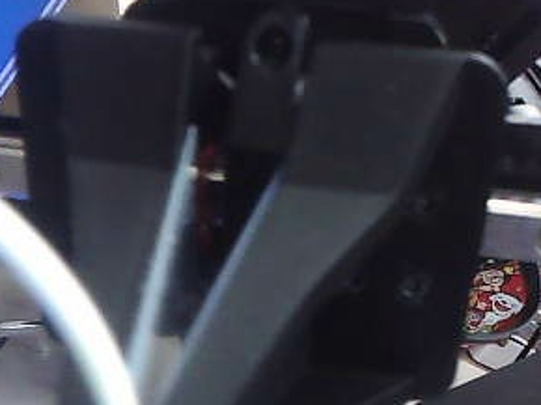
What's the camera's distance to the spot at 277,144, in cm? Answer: 14.8cm.
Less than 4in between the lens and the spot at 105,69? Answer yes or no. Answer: No.
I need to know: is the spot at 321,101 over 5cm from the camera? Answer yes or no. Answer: Yes.
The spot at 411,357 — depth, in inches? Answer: 5.7in.
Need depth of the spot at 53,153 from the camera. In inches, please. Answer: 5.4in.
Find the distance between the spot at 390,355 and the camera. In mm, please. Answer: 145mm.
